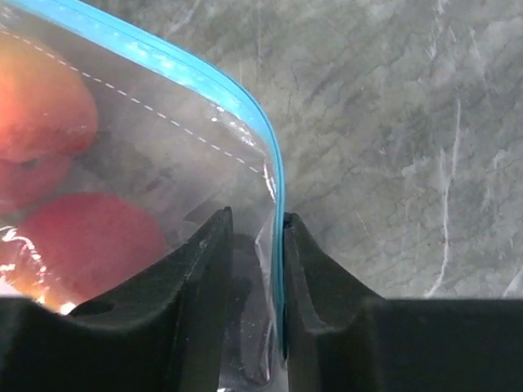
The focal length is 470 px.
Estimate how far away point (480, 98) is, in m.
0.195
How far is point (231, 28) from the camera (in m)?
0.215
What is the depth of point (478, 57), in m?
0.193
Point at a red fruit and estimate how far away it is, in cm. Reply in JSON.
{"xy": [88, 239], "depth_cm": 17.9}
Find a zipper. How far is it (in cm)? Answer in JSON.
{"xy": [135, 44], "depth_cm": 19.9}
